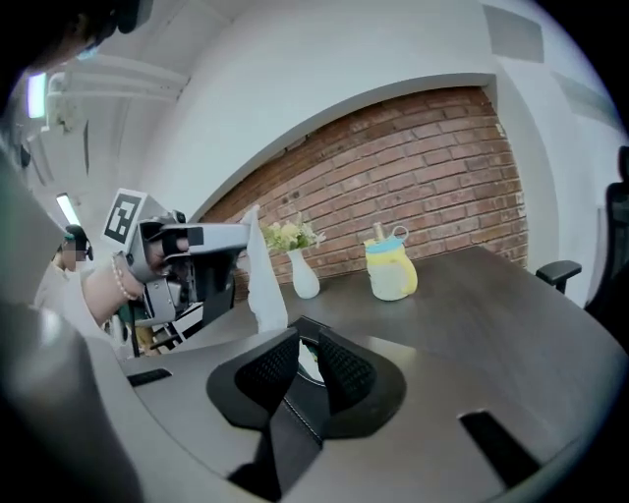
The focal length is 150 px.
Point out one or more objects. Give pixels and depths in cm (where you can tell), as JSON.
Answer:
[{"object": "yellow lidded cup", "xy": [390, 273], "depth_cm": 35.7}, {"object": "tissue", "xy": [262, 286], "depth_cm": 14.7}, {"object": "box", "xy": [301, 424]}]

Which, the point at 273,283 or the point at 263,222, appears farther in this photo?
the point at 263,222

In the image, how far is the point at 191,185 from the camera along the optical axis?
2.732ft

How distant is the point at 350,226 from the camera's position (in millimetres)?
649

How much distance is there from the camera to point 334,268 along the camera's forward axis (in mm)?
737

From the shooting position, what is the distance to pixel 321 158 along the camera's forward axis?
1.995ft

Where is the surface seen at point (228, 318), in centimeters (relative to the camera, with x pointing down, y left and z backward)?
(30.6, 40.0, -63.1)

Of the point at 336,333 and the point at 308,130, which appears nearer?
the point at 336,333

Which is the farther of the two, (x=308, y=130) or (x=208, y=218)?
(x=208, y=218)

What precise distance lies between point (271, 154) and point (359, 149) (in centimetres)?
41.0

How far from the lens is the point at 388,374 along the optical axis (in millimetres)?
49

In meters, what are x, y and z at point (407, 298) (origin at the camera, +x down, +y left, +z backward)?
(0.119, -0.267, -0.364)

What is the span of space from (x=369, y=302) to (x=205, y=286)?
0.415m

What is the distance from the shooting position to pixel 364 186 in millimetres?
578

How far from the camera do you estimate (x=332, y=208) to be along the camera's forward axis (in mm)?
659

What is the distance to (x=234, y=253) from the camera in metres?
0.167

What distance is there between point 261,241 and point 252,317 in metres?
0.540

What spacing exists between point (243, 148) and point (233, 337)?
826 millimetres
